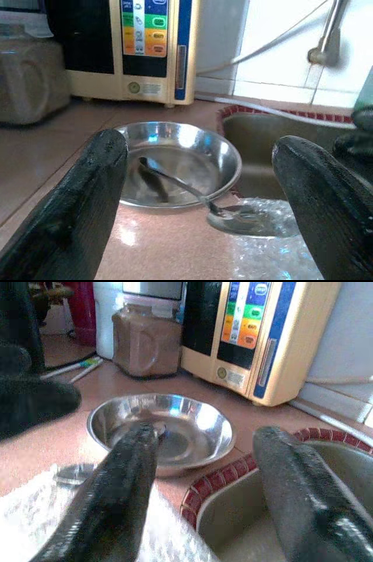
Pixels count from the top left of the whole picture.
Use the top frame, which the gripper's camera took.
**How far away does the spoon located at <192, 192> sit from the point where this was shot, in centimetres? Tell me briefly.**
Relative to the camera, the spoon located at <192, 192> sits at a depth of 24.1 centimetres.

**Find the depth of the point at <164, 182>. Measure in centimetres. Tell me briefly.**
Along the camera's viewing axis, the point at <164, 182> is 25.0 centimetres out.

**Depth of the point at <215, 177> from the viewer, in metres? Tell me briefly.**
Seen from the camera, the point at <215, 177> lies at a depth of 0.266 metres.

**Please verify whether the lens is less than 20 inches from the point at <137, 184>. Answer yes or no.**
Yes

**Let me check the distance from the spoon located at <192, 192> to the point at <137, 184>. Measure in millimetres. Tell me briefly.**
Going straight from the spoon located at <192, 192> to the point at <137, 184> covers 57 millimetres.

